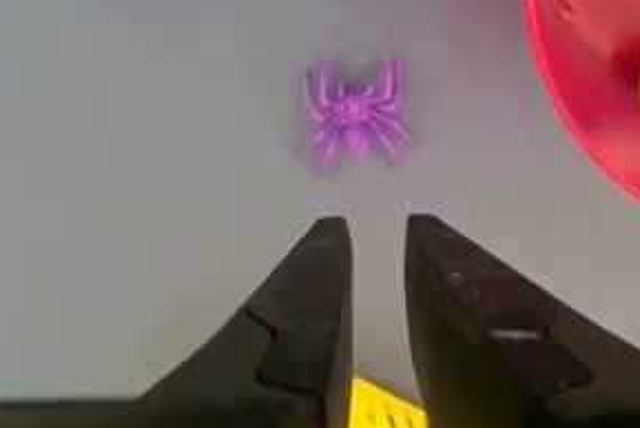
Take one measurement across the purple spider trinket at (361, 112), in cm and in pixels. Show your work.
Physical span ≈ 2.0 cm
Edges: (313, 119), (399, 107)
Span in the image = √((399 - 313)² + (119 - 107)²) = 87 px
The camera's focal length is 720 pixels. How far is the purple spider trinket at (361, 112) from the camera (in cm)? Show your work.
Distance = focal length · physical span / span in the image = 720 · 2.0 / 87 = 16.6 cm
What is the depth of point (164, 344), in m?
0.198
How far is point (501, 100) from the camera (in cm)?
17.1
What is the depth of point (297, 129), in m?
0.173
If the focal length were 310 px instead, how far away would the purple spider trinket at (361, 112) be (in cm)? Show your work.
Distance = focal length · physical span / span in the image = 310 · 2.0 / 87 = 7.1 cm
